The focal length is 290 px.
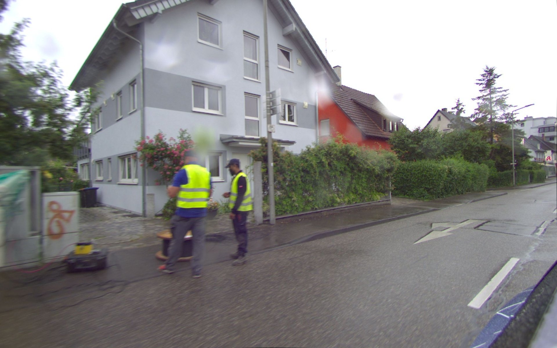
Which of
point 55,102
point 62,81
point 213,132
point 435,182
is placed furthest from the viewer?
point 435,182

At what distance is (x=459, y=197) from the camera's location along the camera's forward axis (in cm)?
1588

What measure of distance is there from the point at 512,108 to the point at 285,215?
3902 cm

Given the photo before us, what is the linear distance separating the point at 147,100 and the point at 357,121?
1519 cm

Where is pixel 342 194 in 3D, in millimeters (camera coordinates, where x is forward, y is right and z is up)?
(10454, 2470, -835)

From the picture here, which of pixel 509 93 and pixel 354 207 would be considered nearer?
pixel 354 207

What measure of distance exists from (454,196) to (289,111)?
35.5 ft

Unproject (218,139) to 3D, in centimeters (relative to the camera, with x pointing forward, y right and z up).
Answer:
(1270, -250, 131)

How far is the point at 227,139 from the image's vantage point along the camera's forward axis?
1250cm

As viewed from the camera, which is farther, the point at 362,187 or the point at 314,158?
the point at 362,187

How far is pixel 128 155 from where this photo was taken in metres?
12.6

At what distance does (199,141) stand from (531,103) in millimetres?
36240

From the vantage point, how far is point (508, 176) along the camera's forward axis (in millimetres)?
31882

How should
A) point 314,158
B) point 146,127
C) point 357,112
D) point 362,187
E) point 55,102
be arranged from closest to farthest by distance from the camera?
point 55,102, point 314,158, point 146,127, point 362,187, point 357,112

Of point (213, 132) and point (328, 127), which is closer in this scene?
point (213, 132)

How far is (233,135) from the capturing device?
13265mm

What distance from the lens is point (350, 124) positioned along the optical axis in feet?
70.5

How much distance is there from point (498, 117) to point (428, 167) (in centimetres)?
2743

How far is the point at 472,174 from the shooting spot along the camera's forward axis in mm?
21269

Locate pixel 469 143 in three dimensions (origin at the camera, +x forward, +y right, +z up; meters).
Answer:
(22.18, 15.03, 1.98)

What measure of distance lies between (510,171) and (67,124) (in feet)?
132

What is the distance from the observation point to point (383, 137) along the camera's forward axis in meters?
22.8

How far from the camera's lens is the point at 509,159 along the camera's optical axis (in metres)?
34.4
